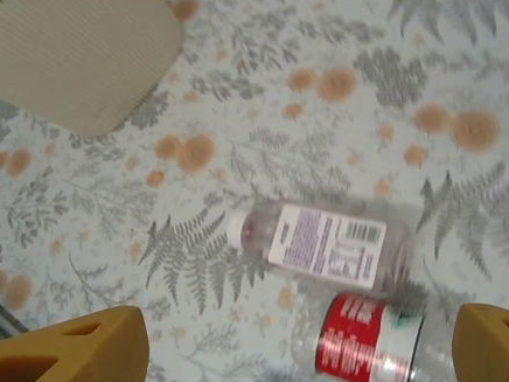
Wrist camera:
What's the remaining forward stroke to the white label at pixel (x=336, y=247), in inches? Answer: About 9 inches.
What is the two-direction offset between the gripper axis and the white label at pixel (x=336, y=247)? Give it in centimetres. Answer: The gripper should go 3 centimetres to the right and 16 centimetres down.
